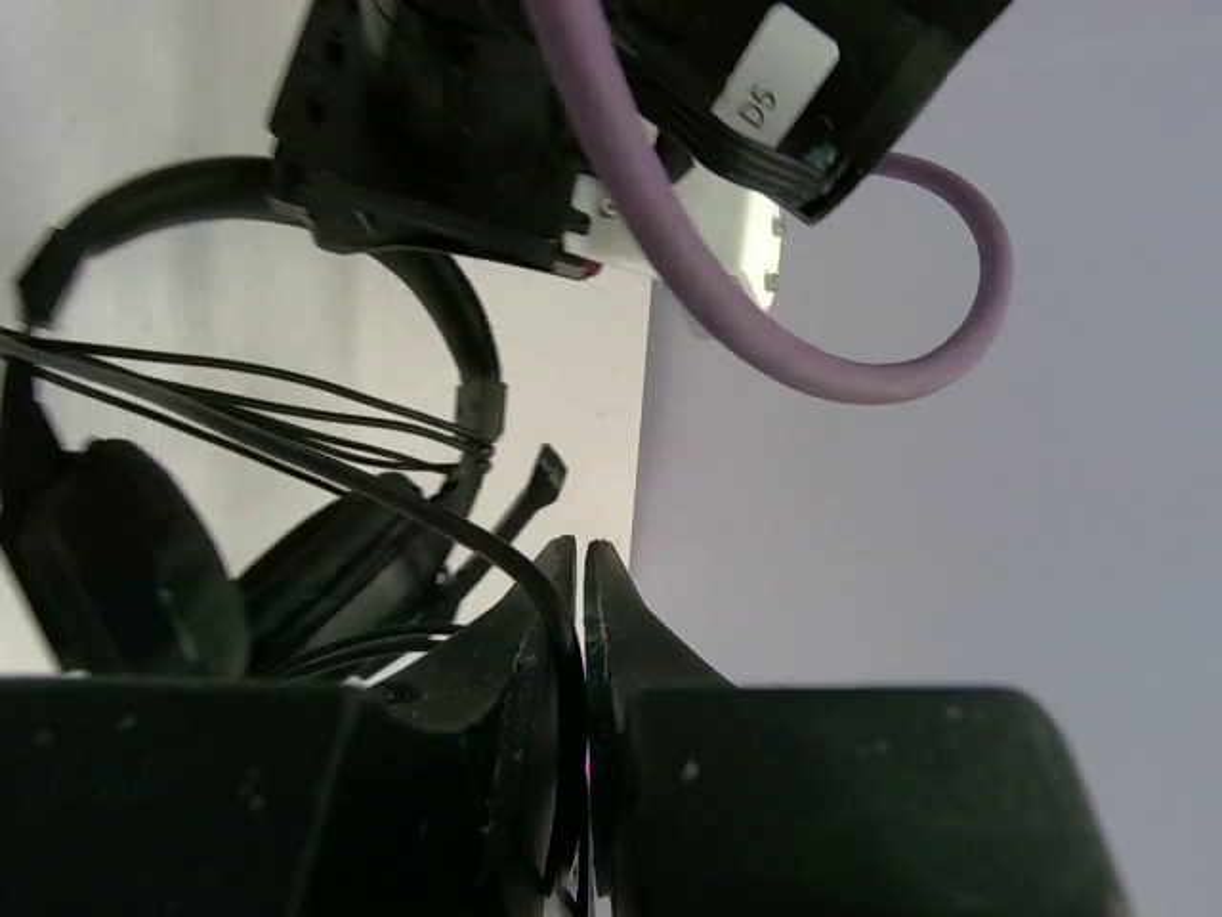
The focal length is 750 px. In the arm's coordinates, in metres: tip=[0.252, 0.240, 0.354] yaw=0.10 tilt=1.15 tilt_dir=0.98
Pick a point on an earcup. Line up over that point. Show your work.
Earcup: at (115, 564)
Where the gripper would land: (5, 453)
Error right in the picture ≈ -0.031 m, ignoring height (the point only appears right of the landing spot because of the viewpoint)
Error up in the picture ≈ -0.017 m
Picture right, in the arm's axes = (cos(yaw), sin(yaw)) = (cos(0.10), sin(0.10)) = (0.995, 0.100)
Picture up, in the arm's axes = (-sin(yaw), cos(yaw)) = (-0.100, 0.995)
Move = error right · picture right + error up · picture up = -0.031 · (0.995, 0.100) + (-0.017) · (-0.100, 0.995) = (-0.029, -0.020) m
Goal = tip + move = (0.252, 0.240) + (-0.029, -0.020) = (0.223, 0.220) m
Length of the move = √((-0.029)² + (-0.020)²) = 0.035 m
Lined up already (within 0.02 m)? 0.035 ≥ 0.02, so no
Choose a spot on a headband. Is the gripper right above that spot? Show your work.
Headband: at (468, 333)
Where the gripper would land: (5, 453)
Error right in the picture ≈ 0.100 m
Error up in the picture ≈ 0.054 m
Picture right, in the arm's axes = (cos(yaw), sin(yaw)) = (cos(0.10), sin(0.10)) = (0.995, 0.100)
Picture up, in the arm's axes = (-sin(yaw), cos(yaw)) = (-0.100, 0.995)
Move = error right · picture right + error up · picture up = 0.100 · (0.995, 0.100) + 0.054 · (-0.100, 0.995) = (0.094, 0.064) m
Goal = tip + move = (0.252, 0.240) + (0.094, 0.064) = (0.346, 0.304) m
Length of the move = √(0.094² + 0.064²) = 0.114 m
Lined up (within 0.02 m)? 0.114 ≥ 0.02, so no
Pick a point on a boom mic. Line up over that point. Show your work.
Boom mic: at (535, 486)
Where the gripper would land: (5, 453)
Error right in the picture ≈ 0.083 m
Error up in the picture ≈ -0.002 m
Picture right, in the arm's axes = (cos(yaw), sin(yaw)) = (cos(0.10), sin(0.10)) = (0.995, 0.100)
Picture up, in the arm's axes = (-sin(yaw), cos(yaw)) = (-0.100, 0.995)
Move = error right · picture right + error up · picture up = 0.083 · (0.995, 0.100) + (-0.002) · (-0.100, 0.995) = (0.083, 0.006) m
Goal = tip + move = (0.252, 0.240) + (0.083, 0.006) = (0.335, 0.246) m
Length of the move = √(0.083² + 0.006²) = 0.083 m
Lined up already (within 0.02 m)? 0.083 ≥ 0.02, so no
